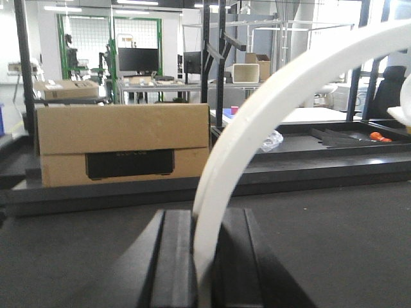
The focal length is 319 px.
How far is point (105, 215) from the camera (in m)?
0.88
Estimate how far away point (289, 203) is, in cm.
96.9
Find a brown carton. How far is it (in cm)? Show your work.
Location: (122, 144)
Endpoints: (39, 147), (209, 137)
Span in the image = √((209 − 39)² + (147 − 137)²) = 170 px
True span ≈ 45.7 cm
Distance = focal length × true span ÷ span in the image = 319 × 45.7 ÷ 170 = 85.8 cm
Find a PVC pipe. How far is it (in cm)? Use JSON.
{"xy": [215, 193], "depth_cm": 8.6}
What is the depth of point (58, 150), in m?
0.87
